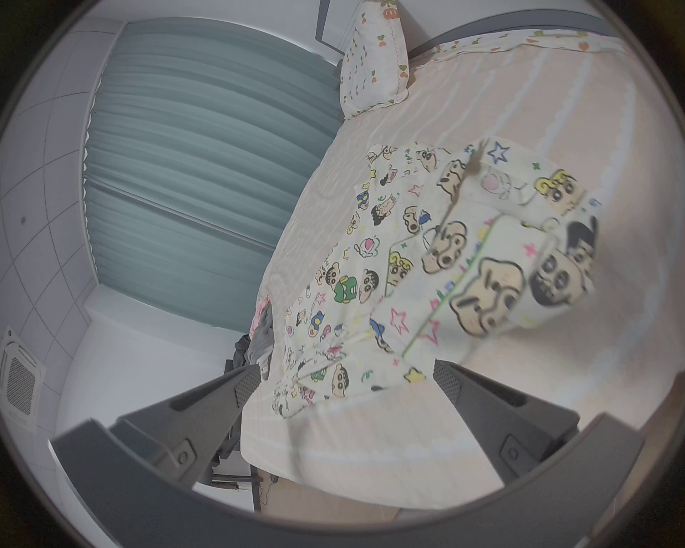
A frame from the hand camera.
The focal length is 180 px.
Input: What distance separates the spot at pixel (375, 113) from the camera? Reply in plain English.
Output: The depth of the spot at pixel (375, 113) is 53.2 cm.
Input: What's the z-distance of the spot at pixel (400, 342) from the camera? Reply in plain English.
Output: The spot at pixel (400, 342) is at a depth of 16.4 cm.
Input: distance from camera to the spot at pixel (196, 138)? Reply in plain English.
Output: The image puts the spot at pixel (196, 138) at a depth of 102.0 cm.
